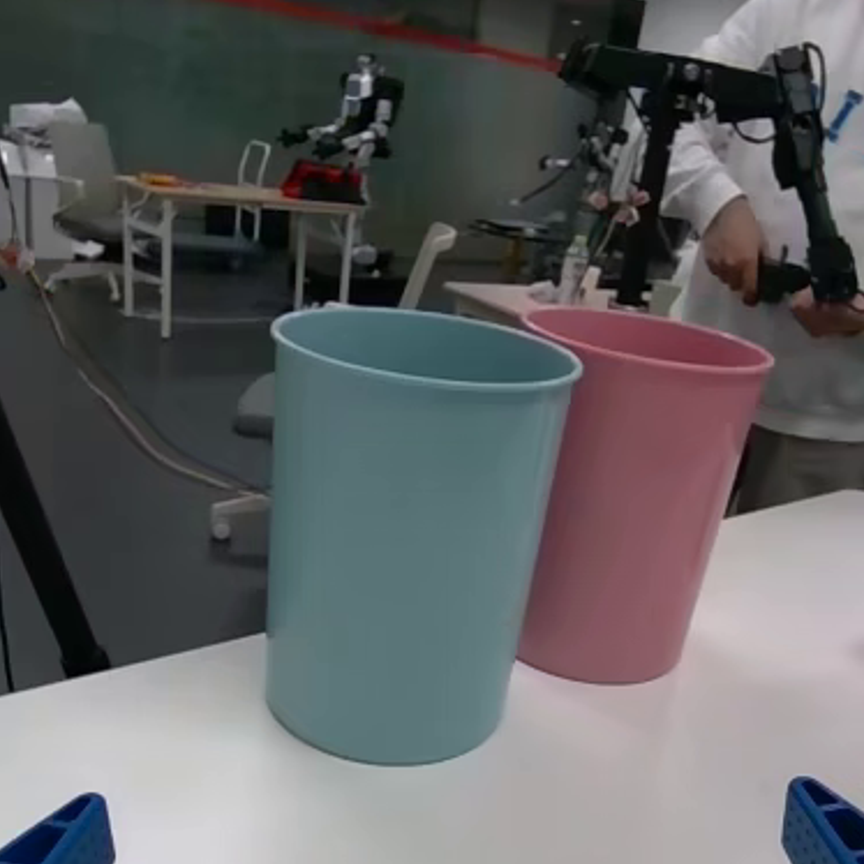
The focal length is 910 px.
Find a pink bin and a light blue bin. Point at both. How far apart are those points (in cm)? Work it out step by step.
Pink bin: pixel (654, 442), depth: about 48.3 cm
Light blue bin: pixel (412, 493), depth: about 38.1 cm
Difference across the image: about 12.9 cm
Depth difference = 48.3 - 38.1 = 10.2 cm
Straight-line distance = sqrt(difference across the image^2 + depth difference^2) = sqrt(12.9^2 + 10.2^2) = 16.4 cm
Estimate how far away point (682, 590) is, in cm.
54.8
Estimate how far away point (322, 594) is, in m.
0.417
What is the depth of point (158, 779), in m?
0.419
